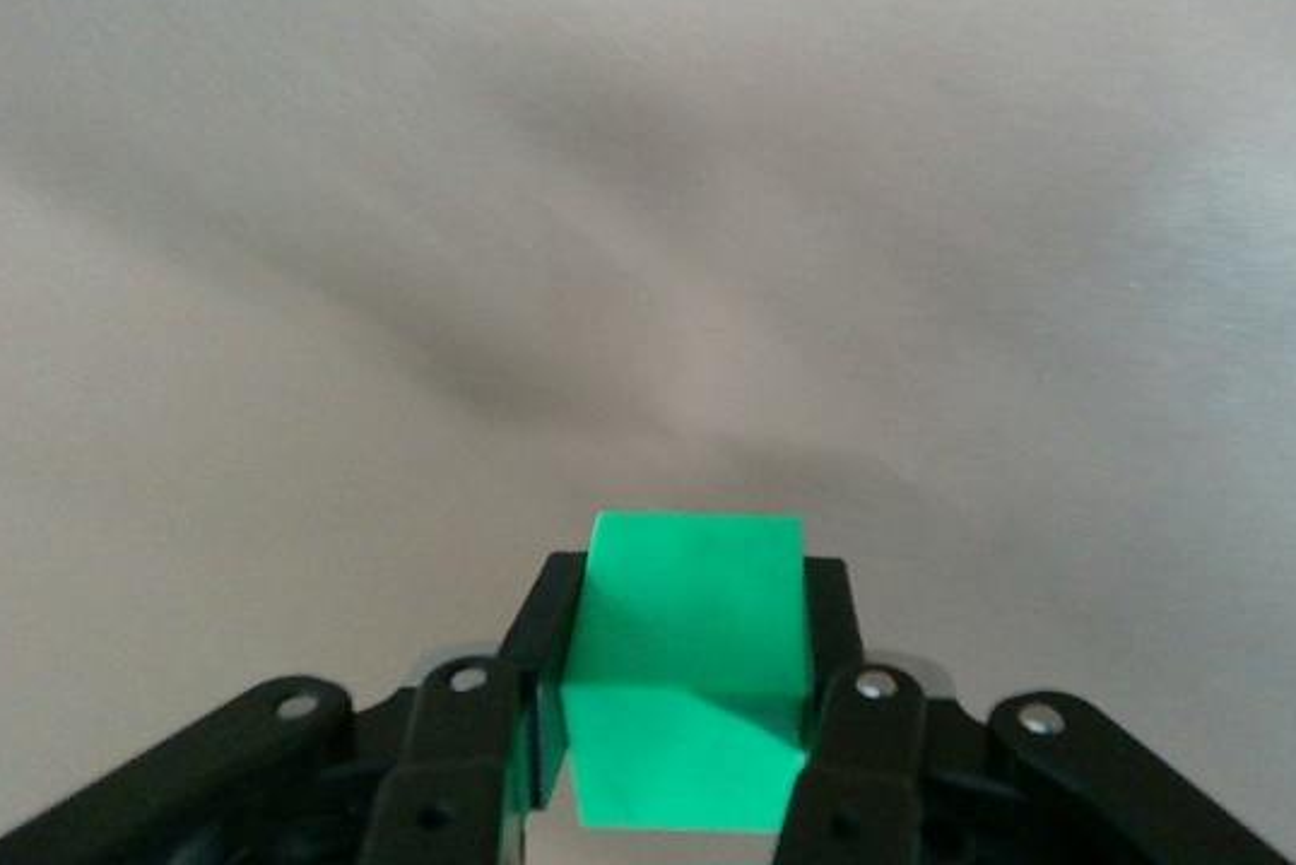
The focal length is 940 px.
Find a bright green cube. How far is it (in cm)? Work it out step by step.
Position in the image: (687, 658)
Opposite edges: (567, 667), (811, 676)
Size in pixels = sqrt((811 - 567)^2 + (676 - 667)^2) = 244 px
True size: about 3.3 cm
Distance = focal length * true size / size in pixels = 940 * 3.3 / 244 = 12.7 cm
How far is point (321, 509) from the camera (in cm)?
22.3
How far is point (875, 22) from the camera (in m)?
0.17
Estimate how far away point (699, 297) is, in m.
0.20
